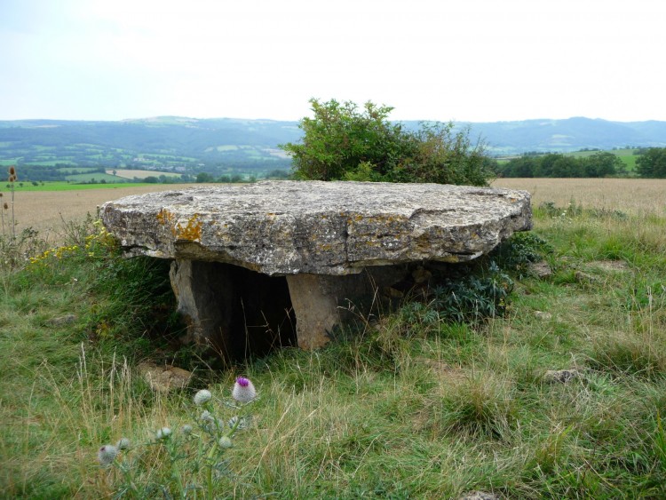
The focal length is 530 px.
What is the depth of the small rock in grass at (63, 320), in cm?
618.4
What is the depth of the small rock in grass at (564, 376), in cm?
418.0
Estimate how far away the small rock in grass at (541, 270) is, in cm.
692.2
